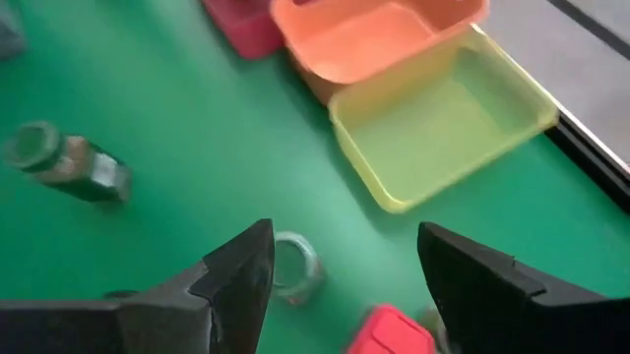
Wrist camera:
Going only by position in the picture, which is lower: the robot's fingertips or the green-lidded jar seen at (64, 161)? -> the robot's fingertips
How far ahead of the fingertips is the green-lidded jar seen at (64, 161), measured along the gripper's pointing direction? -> 16.7 cm
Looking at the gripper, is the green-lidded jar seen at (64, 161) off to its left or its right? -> left
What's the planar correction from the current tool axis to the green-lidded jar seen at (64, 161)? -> left: 23.1 cm; down: 2.7 cm
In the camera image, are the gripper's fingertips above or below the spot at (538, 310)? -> above
